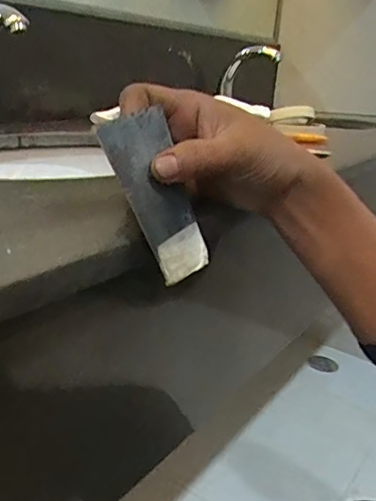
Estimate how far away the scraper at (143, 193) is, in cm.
29.0
